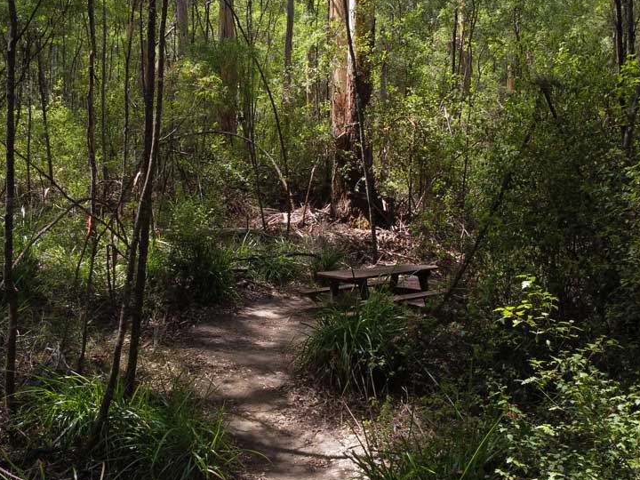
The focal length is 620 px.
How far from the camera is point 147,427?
4.16 meters

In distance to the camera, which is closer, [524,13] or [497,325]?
[497,325]

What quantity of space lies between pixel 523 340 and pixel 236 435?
2.32m

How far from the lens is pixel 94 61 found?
7.84 meters

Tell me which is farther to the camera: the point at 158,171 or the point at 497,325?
the point at 158,171

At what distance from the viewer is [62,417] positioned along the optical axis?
4.21 m

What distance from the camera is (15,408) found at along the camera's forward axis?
438cm

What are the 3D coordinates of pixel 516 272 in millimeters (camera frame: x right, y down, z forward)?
(1630, 261, 5279)

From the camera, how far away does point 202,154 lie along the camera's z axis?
11203mm

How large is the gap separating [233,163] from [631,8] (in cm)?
635

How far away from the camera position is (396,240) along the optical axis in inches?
400

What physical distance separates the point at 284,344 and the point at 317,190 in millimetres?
6554

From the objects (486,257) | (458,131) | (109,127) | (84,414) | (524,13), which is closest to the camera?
(84,414)

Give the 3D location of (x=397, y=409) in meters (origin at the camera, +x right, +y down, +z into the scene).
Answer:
(0.61, 1.32, 5.03)

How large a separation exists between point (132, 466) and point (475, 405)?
7.76 feet

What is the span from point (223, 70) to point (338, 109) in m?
2.53

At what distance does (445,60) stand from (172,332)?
12.7 metres

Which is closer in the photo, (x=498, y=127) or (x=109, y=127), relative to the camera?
(x=498, y=127)

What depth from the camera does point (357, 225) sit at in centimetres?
1107

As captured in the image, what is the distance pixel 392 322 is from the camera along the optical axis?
5592mm

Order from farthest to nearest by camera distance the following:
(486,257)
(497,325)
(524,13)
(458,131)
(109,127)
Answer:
(524,13), (109,127), (458,131), (486,257), (497,325)

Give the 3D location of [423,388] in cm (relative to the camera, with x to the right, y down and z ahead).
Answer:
(84, 120, 524)

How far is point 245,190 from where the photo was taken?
40.6ft
